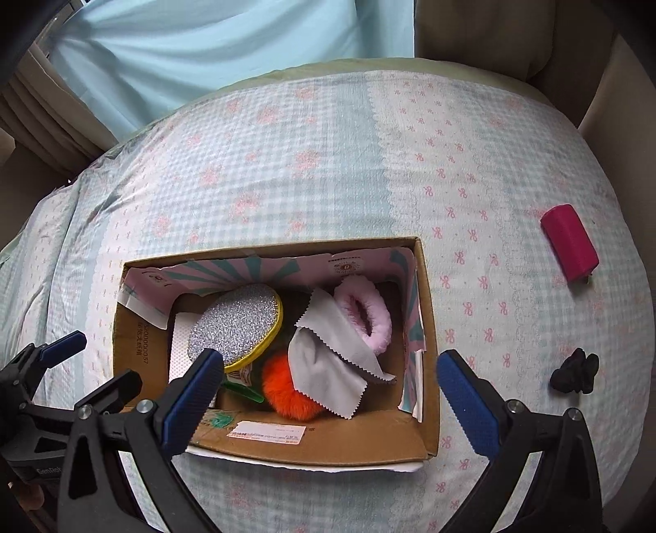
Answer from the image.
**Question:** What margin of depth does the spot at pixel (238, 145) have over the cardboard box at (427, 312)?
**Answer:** 21.6 centimeters

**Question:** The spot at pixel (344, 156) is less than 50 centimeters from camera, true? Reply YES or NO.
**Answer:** YES

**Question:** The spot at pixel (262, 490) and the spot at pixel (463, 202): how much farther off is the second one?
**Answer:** 6.5 centimeters

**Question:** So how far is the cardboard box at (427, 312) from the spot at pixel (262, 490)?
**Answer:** 28.4 centimeters

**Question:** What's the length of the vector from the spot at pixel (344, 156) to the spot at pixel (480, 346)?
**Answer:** 31.0 centimeters

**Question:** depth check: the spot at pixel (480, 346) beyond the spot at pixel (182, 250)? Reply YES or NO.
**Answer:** NO

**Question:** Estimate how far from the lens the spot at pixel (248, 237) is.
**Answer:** 32.1 centimeters

